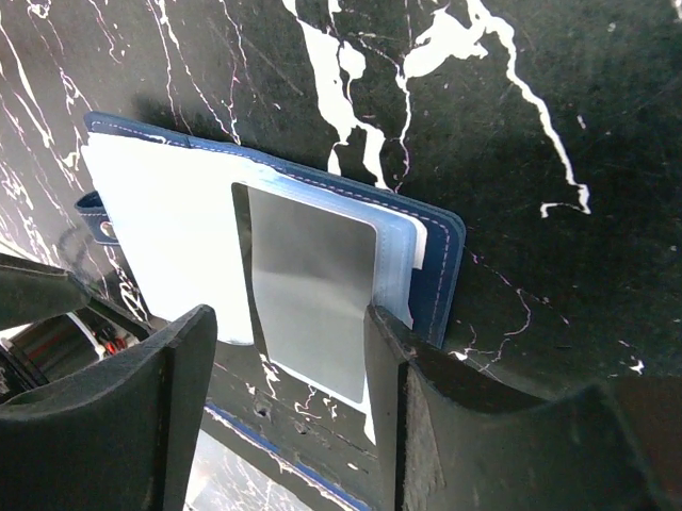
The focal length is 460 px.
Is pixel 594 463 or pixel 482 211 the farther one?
pixel 482 211

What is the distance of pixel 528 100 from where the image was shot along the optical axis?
3.80 inches

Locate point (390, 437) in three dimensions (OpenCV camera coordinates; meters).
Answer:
(0.011, 0.040, 0.103)

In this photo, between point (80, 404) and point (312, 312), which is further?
point (312, 312)

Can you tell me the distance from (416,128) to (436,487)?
0.08 m

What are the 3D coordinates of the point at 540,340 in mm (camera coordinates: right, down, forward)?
(54, 23, 129)

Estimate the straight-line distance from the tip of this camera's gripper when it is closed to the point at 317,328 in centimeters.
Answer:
2.8

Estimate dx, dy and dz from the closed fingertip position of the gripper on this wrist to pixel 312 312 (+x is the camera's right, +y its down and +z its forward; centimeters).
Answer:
(0.7, 0.2, 2.0)

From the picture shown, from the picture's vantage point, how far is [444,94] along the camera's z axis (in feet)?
0.35

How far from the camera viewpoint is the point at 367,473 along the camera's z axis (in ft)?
0.82

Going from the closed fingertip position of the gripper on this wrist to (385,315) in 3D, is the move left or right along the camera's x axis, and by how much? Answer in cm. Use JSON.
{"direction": "right", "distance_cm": 3.0}

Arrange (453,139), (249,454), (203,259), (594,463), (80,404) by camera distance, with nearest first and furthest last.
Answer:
(594,463)
(80,404)
(453,139)
(203,259)
(249,454)

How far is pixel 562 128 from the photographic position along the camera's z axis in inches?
3.77

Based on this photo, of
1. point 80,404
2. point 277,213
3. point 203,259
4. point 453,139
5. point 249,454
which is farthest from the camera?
point 249,454

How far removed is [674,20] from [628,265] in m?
0.05

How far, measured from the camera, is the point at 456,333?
14.6 centimetres

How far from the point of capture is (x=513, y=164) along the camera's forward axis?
106mm

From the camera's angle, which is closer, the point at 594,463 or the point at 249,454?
the point at 594,463

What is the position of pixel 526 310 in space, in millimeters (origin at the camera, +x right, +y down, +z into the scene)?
(49, 15, 126)

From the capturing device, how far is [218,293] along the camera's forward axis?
0.20 meters

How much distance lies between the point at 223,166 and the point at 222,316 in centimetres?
7.9

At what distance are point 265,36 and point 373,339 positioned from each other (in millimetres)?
87

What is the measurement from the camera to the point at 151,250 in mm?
198

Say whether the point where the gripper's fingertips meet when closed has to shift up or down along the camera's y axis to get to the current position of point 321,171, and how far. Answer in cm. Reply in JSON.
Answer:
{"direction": "up", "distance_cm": 4.4}

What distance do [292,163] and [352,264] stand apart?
37mm

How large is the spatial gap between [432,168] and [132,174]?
0.12 m

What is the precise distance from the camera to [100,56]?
0.17 metres
